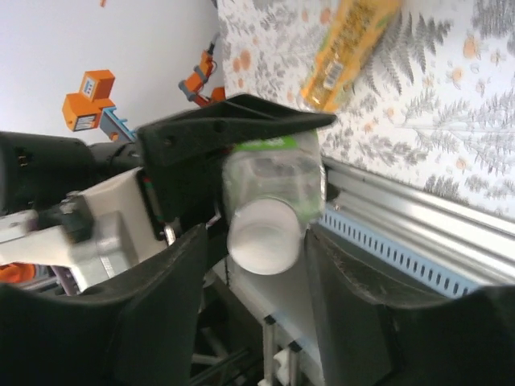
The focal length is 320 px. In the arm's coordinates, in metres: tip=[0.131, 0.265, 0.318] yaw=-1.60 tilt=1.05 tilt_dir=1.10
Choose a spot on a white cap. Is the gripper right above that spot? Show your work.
White cap: pixel (265, 233)
Going straight down, the gripper lands at: (255, 232)
Gap right in the image ≈ 0.007 m
Gap up in the image ≈ 0.003 m
Image right, in the arm's axes = (cos(yaw), sin(yaw)) = (cos(-1.60), sin(-1.60)) = (-0.029, -1.000)
Image up, in the arm's axes = (-sin(yaw), cos(yaw)) = (1.000, -0.029)
Move = gap right × image right + gap up × image up = 0.007 × (-0.029, -1.000) + 0.003 × (1.000, -0.029) = (0.003, -0.007) m
New position = tip + move = (0.131, 0.265) + (0.003, -0.007) = (0.134, 0.258) m
Distance to move = √(0.003² + (-0.007)²) = 0.008 m
Lined up (within 0.02 m)? 0.008 < 0.02, so yes
